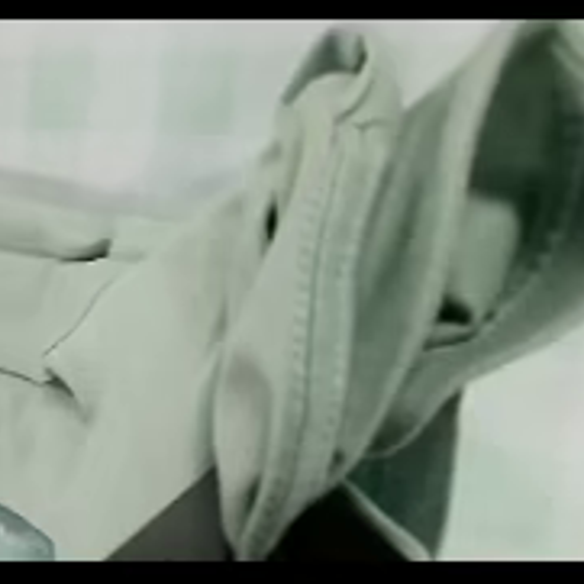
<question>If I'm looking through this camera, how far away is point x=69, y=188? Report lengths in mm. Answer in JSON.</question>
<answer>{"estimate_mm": 361}</answer>
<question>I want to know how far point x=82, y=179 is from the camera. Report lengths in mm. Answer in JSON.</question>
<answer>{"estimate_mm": 359}</answer>
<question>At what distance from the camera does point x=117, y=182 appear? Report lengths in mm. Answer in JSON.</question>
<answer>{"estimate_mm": 351}</answer>
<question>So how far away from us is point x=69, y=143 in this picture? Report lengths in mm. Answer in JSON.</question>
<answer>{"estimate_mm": 363}</answer>
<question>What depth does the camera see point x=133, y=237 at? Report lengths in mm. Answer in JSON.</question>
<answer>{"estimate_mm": 333}</answer>
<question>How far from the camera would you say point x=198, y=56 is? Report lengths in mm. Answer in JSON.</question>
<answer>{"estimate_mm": 339}</answer>
